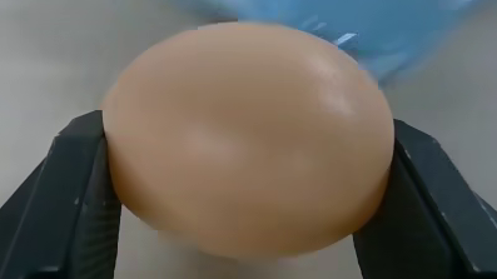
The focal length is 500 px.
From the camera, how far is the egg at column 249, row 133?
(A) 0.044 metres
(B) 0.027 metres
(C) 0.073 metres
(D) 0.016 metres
(C) 0.073 metres

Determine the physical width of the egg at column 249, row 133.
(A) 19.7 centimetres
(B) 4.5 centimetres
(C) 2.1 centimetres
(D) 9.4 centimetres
(B) 4.5 centimetres

